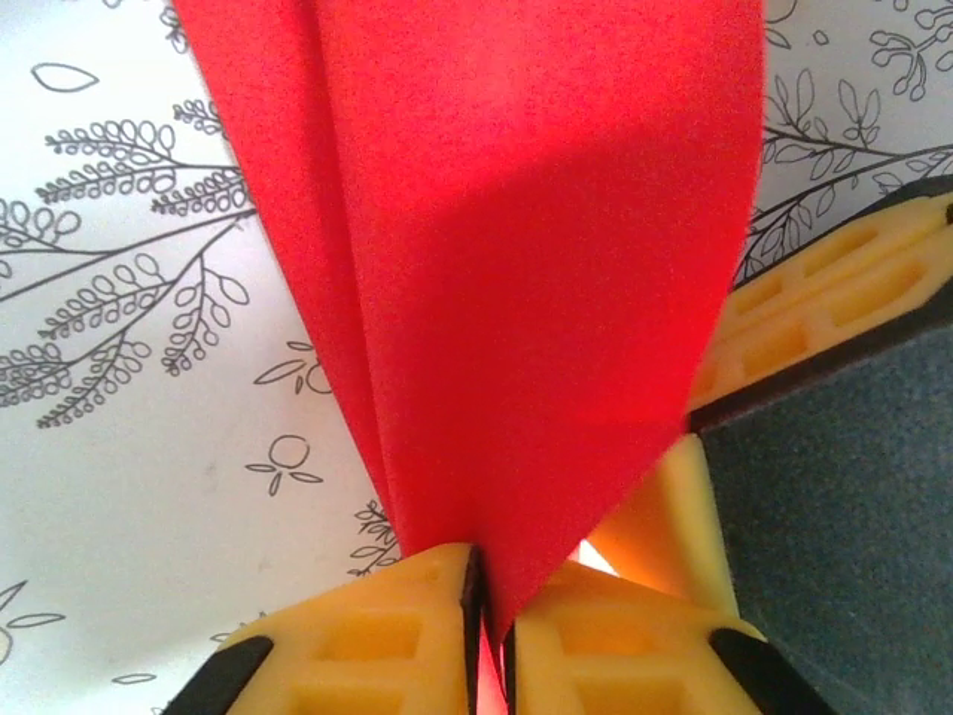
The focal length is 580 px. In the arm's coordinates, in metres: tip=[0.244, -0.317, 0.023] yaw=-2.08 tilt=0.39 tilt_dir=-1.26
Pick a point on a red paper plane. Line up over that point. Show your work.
Red paper plane: at (507, 224)
Where the gripper would land: (492, 570)
Gap right in the picture: about 0.002 m
Gap up in the picture: about 0.055 m
Picture right, in the arm's axes = (cos(yaw), sin(yaw)) = (cos(-2.08), sin(-2.08)) = (-0.487, -0.873)
Picture up, in the arm's axes = (-sin(yaw), cos(yaw)) = (0.873, -0.487)
Move = gap right * picture right + gap up * picture up = 0.002 * (-0.487, -0.873) + 0.055 * (0.873, -0.487) = (0.047, -0.029) m
New position = tip + move = (0.244, -0.317) + (0.047, -0.029) = (0.291, -0.346) m
Distance to move = sqrt(0.047^2 + (-0.029)^2) = 0.055 m
Lined up before the move (within 0.02 m)? 0.055 >= 0.02, so no
